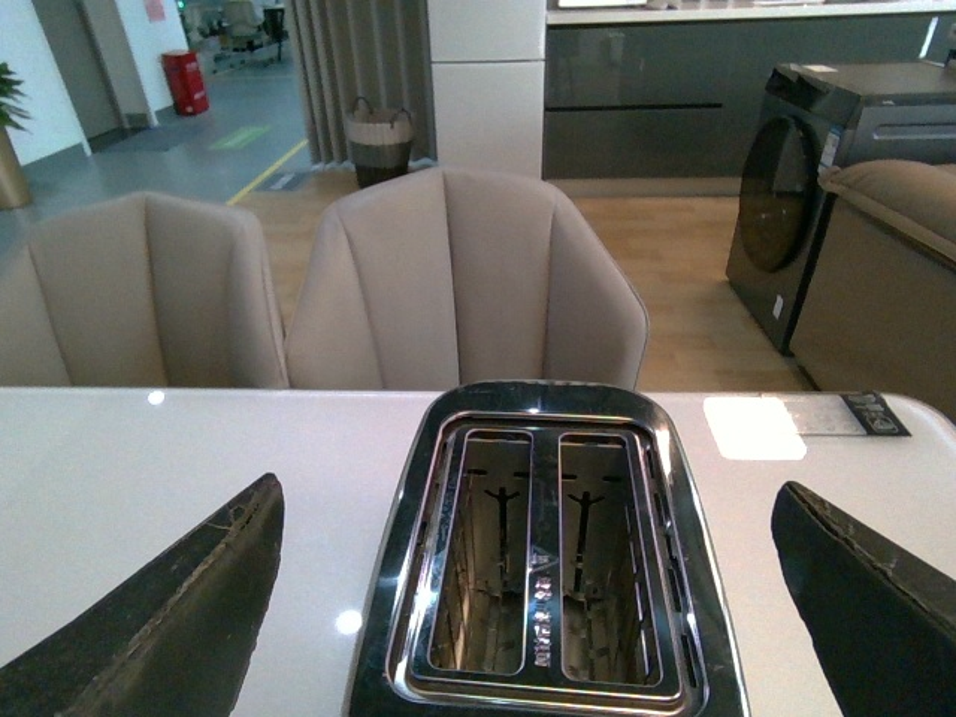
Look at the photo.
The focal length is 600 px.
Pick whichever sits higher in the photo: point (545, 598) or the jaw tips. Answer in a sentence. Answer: The jaw tips are higher in the photo.
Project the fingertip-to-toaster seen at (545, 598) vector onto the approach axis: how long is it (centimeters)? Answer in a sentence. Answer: Looking down the gripper's axis, the fingertips are behind the toaster seen at (545, 598) by 9 cm.
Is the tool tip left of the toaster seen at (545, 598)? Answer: Yes.
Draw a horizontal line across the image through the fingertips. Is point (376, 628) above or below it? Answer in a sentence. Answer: Point (376, 628) appears below the fingertips in the image.
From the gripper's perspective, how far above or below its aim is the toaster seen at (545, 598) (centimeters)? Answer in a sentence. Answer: Viewed through the wrist-mounted camera, the toaster seen at (545, 598) is displaced vertically from the gripper's boresight by 14 cm down.
